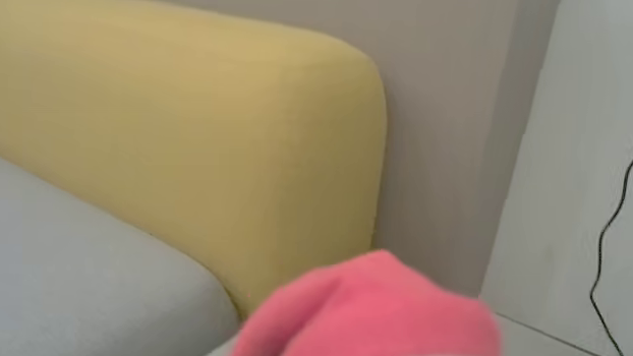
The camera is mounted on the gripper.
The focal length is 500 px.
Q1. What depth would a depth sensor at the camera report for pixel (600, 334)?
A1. About 106.4 centimetres

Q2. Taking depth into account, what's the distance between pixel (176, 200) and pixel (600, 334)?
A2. About 96.8 centimetres

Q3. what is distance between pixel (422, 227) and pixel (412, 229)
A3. About 2.3 centimetres

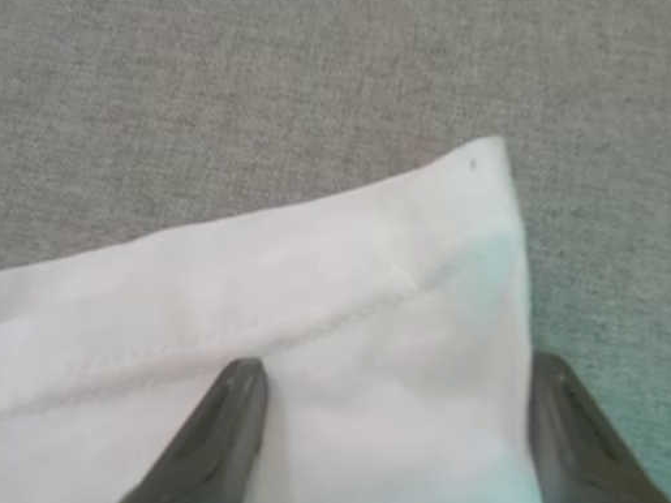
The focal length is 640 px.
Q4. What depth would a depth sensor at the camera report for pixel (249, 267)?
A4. About 11.4 centimetres

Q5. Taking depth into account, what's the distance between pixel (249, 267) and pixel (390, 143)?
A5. About 3.5 centimetres

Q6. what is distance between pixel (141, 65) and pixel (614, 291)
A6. About 10.0 centimetres

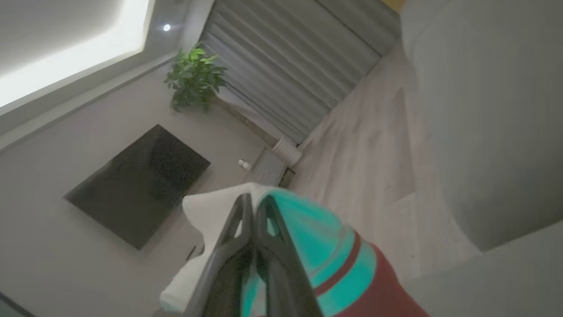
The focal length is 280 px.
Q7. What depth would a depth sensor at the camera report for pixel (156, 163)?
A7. About 272.7 centimetres

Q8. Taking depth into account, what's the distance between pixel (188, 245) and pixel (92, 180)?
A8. About 103.6 centimetres

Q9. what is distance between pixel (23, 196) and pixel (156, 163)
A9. About 111.9 centimetres

